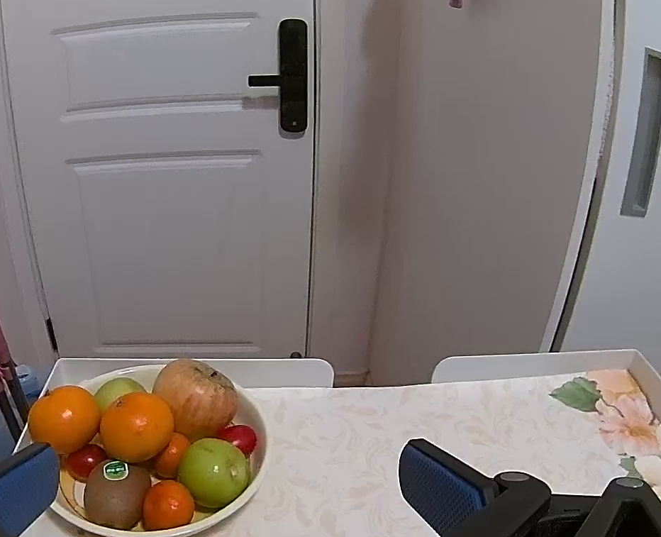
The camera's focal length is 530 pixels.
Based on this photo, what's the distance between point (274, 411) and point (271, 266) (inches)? 37.4 in.
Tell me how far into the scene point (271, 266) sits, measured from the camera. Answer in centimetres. 141.8 cm.
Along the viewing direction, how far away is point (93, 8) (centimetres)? 105.9 cm.
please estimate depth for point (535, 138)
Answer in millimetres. 636 mm.
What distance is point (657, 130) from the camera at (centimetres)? 52.9 cm.
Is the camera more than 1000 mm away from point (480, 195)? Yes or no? No.
